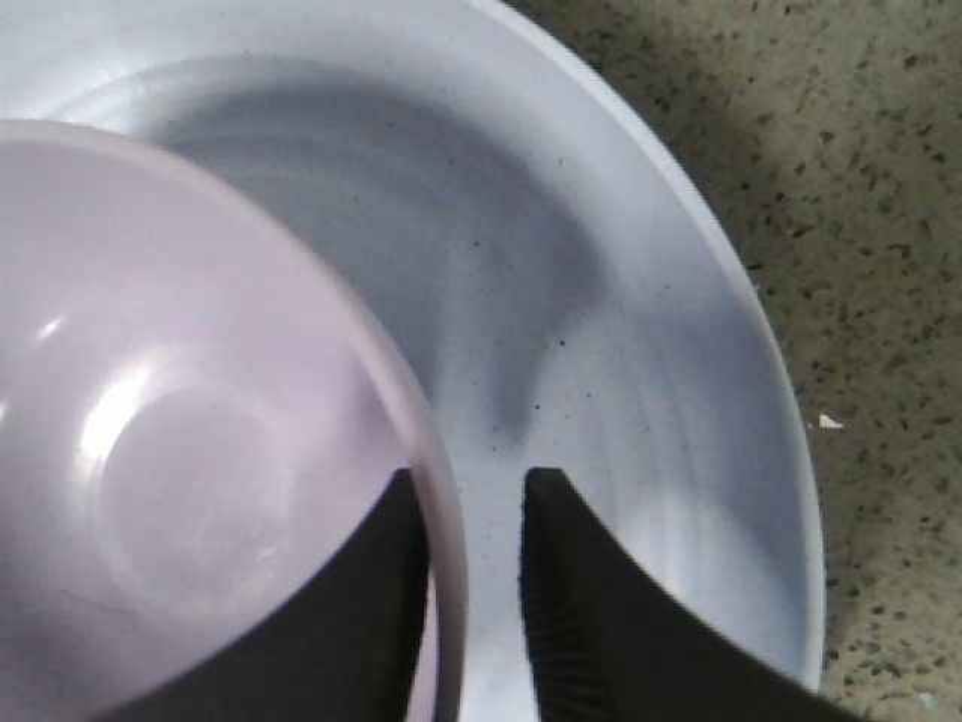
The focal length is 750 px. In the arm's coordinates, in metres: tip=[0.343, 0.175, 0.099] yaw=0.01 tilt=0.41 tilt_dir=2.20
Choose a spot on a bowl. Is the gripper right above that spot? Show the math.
Bowl: at (212, 409)
Spot straight below the gripper: (482, 519)
Error right in the image ≈ -0.059 m
Error up in the image ≈ 0.012 m
Image right, in the arm's axes = (cos(yaw), sin(yaw)) = (cos(0.01), sin(0.01)) = (1.000, 0.010)
Image up, in the arm's axes = (-sin(yaw), cos(yaw)) = (-0.010, 1.000)
Move = error right × image right + error up × image up = -0.059 × (1.000, 0.010) + 0.012 × (-0.010, 1.000) = (-0.059, 0.011) m
New position = tip + move = (0.343, 0.175) + (-0.059, 0.011) = (0.284, 0.186) m
Distance to move = √((-0.059)² + 0.011²) = 0.060 m
Lined up (within 0.02 m)? 0.060 ≥ 0.02, so no
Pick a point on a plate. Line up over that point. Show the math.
Plate: at (556, 282)
Spot straight below the gripper: (482, 519)
Error right in the image ≈ 0.008 m
Error up in the image ≈ 0.038 m
Image right, in the arm's axes = (cos(yaw), sin(yaw)) = (cos(0.01), sin(0.01)) = (1.000, 0.010)
Image up, in the arm's axes = (-sin(yaw), cos(yaw)) = (-0.010, 1.000)
Move = error right × image right + error up × image up = 0.008 × (1.000, 0.010) + 0.038 × (-0.010, 1.000) = (0.008, 0.038) m
New position = tip + move = (0.343, 0.175) + (0.008, 0.038) = (0.351, 0.213) m
Distance to move = √(0.008² + 0.038²) = 0.039 m
Lined up before moving (within 0.02 m)? 0.039 ≥ 0.02, so no
